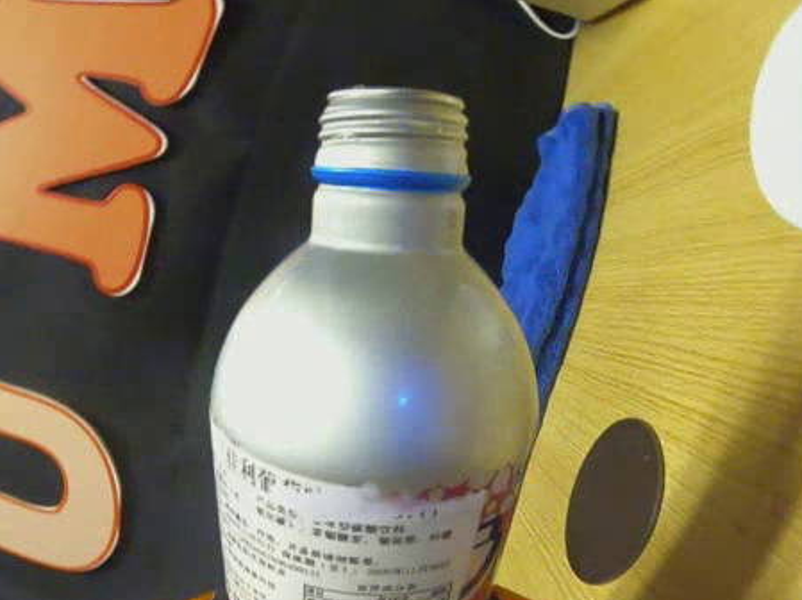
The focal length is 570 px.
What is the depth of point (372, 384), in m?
0.082
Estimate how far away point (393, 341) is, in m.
0.083
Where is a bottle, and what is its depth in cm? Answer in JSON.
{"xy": [377, 393], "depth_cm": 8.2}
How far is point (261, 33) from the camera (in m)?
0.486
